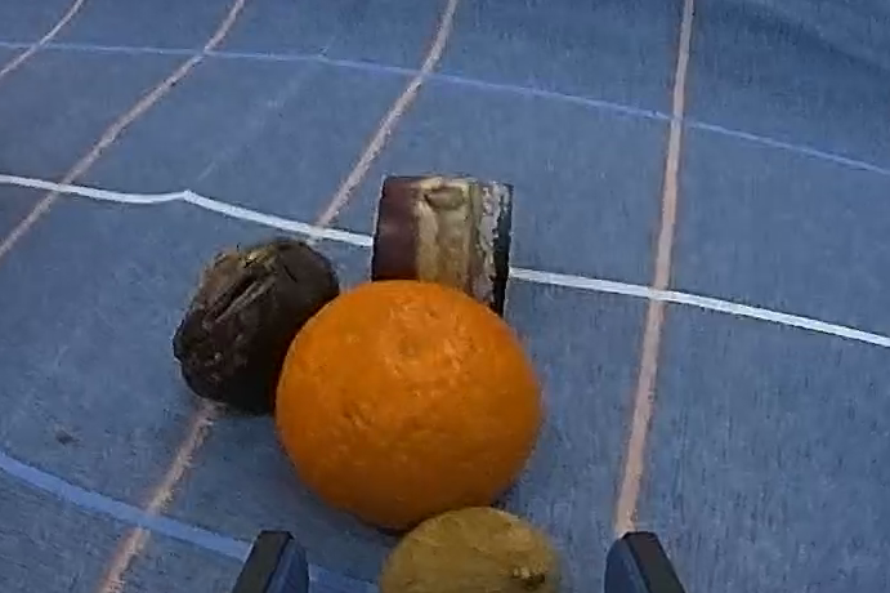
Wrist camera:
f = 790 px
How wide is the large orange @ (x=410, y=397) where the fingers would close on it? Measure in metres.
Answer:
0.046 m
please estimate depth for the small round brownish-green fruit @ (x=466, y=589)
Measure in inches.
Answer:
4.5 in
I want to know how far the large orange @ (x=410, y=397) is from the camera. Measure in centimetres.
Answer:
12.8 cm
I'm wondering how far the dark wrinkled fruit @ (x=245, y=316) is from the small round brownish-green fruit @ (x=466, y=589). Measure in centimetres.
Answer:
6.7 cm
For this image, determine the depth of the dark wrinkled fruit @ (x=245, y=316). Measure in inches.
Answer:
5.8 in
